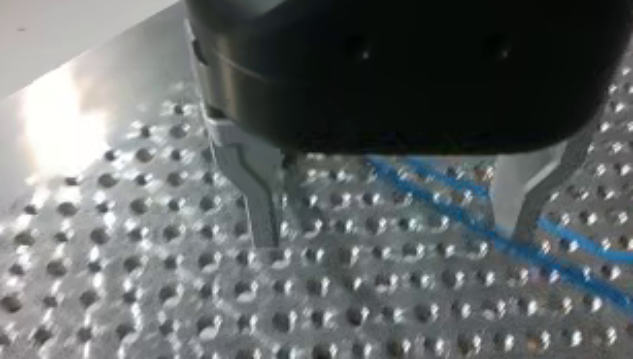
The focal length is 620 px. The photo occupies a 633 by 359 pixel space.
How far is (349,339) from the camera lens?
238mm

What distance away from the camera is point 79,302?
9.45 inches

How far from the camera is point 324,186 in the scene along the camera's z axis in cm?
28.3

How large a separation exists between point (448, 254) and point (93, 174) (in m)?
0.157

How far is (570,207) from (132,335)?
0.649 ft

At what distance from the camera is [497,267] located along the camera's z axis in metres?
0.263

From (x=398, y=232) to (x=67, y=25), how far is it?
0.208 metres

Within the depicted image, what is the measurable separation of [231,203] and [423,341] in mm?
100

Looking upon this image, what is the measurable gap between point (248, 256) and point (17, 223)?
0.306 ft

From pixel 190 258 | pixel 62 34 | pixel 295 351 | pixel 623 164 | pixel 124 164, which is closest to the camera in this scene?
pixel 295 351

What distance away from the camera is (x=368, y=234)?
269mm

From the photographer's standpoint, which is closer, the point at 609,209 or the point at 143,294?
the point at 143,294

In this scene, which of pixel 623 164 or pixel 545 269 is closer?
pixel 545 269

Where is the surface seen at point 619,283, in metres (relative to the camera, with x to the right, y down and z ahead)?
(0.130, 0.045, 0.262)

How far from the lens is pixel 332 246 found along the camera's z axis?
263 millimetres

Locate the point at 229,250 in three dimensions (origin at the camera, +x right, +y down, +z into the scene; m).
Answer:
(-0.036, 0.029, 0.258)

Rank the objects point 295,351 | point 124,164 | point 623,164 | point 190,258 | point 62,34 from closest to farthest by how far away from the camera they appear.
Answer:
point 295,351 → point 190,258 → point 124,164 → point 623,164 → point 62,34

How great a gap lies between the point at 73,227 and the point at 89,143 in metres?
0.046

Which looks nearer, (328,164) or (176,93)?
(328,164)

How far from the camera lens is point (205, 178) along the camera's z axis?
0.924 ft

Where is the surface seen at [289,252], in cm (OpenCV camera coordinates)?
(-1.1, 3.0, 26.0)

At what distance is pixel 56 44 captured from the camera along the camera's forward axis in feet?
1.082

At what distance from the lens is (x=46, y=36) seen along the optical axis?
33.3cm
